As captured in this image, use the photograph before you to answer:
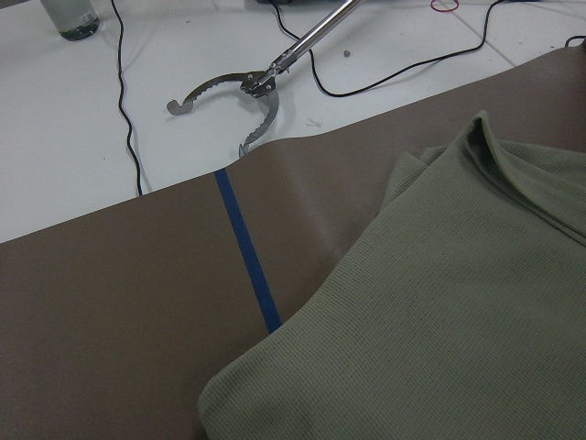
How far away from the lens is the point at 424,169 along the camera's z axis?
0.344 m

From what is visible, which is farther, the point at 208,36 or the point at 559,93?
the point at 208,36

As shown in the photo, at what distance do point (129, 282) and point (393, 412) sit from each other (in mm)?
202

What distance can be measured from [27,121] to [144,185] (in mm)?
239

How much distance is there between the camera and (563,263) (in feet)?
0.934

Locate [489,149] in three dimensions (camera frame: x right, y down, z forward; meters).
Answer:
(0.154, -0.057, 0.334)

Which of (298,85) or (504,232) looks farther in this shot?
(298,85)

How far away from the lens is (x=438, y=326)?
10.65 inches

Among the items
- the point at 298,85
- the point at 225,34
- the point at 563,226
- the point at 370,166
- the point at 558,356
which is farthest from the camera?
the point at 225,34

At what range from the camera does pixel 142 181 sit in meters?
0.510

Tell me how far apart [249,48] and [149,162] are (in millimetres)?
249

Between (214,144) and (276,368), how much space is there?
34.0 cm

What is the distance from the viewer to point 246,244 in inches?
12.66

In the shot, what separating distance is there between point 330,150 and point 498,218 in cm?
14.3

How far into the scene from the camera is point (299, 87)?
0.581 m

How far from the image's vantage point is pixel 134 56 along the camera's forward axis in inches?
26.19

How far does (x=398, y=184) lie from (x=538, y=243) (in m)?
0.107

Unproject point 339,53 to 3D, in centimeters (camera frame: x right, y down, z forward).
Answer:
(6.6, -24.4, 61.5)

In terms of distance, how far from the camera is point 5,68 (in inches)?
26.96

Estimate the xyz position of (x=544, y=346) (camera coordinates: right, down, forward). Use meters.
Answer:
(0.151, 0.075, 0.256)

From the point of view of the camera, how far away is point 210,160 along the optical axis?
0.519 meters

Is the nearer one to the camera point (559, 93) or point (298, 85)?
point (559, 93)

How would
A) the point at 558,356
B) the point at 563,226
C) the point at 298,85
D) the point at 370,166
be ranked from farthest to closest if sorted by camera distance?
1. the point at 298,85
2. the point at 370,166
3. the point at 563,226
4. the point at 558,356
